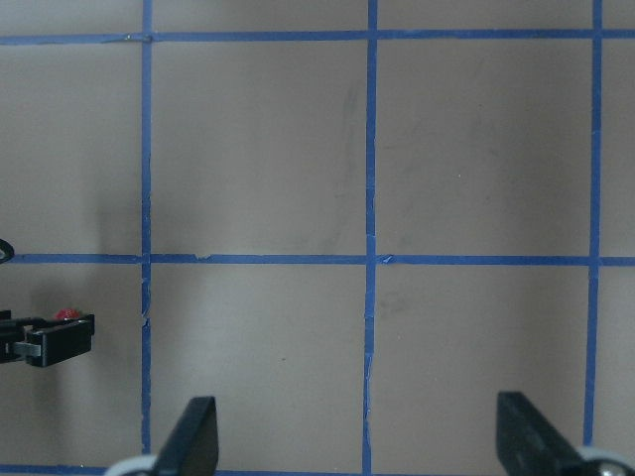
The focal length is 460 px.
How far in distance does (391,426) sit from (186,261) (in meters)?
0.286

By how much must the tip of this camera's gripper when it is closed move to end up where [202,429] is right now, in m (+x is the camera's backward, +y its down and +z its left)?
(0.031, -0.004, 0.045)

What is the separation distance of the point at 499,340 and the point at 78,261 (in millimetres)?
463

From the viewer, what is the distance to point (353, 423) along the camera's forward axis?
0.499 meters

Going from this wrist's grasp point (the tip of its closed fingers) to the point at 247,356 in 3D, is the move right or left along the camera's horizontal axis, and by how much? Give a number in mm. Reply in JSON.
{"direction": "left", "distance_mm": 90}

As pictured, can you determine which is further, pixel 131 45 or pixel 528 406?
pixel 131 45

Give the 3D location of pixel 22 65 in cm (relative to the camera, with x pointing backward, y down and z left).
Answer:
(-50.0, -19.0, 32.4)

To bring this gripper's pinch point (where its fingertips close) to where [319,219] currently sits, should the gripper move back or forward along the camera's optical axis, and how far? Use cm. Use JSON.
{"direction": "forward", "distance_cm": 33.4}

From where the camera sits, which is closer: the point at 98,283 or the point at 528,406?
the point at 528,406

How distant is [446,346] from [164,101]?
15.83 inches

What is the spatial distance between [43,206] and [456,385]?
1.606 ft

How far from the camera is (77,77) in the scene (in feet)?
1.634

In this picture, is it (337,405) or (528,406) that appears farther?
(337,405)

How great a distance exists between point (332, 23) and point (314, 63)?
0.047 m

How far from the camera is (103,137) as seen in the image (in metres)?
0.499

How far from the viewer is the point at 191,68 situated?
0.494 m

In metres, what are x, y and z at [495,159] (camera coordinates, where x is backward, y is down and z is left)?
(-0.487, -0.085, -0.187)

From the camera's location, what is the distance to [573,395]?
1.612 feet

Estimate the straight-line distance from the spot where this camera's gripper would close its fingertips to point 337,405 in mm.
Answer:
360

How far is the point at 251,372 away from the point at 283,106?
289mm

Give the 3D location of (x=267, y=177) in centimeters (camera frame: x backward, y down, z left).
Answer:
(-49.5, -6.7, 5.5)

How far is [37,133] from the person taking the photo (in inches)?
19.73

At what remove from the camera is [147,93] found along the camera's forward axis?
1.628ft

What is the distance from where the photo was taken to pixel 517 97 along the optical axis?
0.485m

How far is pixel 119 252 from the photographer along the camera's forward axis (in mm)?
502
